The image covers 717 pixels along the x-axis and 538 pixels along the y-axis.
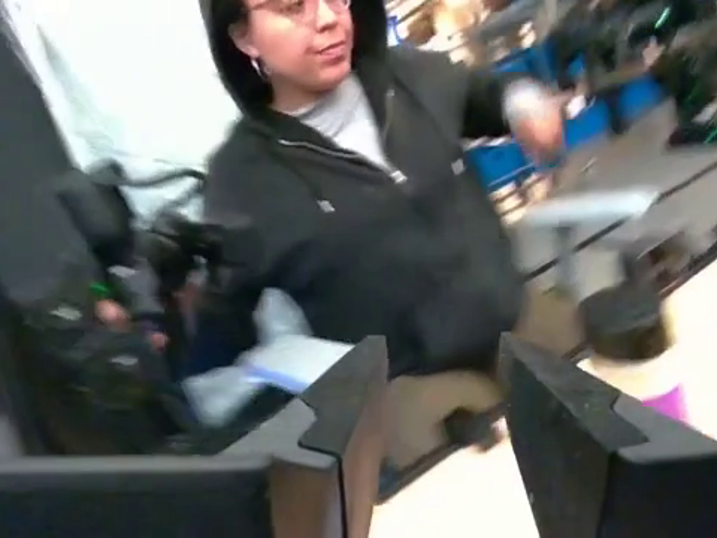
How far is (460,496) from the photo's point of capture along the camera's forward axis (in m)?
0.310

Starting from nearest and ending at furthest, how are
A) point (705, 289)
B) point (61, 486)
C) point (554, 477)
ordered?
point (61, 486)
point (554, 477)
point (705, 289)

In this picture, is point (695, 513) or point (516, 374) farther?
point (516, 374)

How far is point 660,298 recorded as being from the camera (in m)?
0.233

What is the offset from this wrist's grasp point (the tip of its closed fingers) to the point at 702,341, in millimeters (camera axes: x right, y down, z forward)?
(243, 36, 237)

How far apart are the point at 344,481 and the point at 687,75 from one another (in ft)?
2.874

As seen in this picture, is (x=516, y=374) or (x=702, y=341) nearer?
(x=516, y=374)

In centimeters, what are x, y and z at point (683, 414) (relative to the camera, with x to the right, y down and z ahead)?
(17.0, 7.6, 23.8)

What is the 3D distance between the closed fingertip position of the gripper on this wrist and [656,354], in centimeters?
17.2

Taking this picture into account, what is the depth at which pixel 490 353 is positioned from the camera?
0.519 metres

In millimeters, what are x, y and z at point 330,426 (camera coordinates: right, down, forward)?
(-4, 21, 65)

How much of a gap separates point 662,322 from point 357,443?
0.697 feet

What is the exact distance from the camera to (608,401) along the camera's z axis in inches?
2.72

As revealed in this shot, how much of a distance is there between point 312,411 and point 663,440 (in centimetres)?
4.7

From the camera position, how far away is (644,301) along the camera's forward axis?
0.234 metres

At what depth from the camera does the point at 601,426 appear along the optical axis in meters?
0.062

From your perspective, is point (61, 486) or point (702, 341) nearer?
point (61, 486)

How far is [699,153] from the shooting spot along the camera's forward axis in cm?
74.9

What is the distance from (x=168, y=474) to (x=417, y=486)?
33.5 centimetres

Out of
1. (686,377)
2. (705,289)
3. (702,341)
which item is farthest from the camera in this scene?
(705,289)

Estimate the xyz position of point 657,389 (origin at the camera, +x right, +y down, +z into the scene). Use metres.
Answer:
(0.149, 0.060, 0.227)

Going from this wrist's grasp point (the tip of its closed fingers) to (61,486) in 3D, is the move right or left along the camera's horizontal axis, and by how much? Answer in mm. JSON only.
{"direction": "left", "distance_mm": 41}

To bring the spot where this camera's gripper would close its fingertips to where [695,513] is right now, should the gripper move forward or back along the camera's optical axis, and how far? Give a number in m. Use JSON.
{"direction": "back", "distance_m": 0.066}

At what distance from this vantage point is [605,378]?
0.232 m

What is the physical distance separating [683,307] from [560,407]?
40.9cm

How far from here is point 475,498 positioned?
0.303 m

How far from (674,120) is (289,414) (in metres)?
0.918
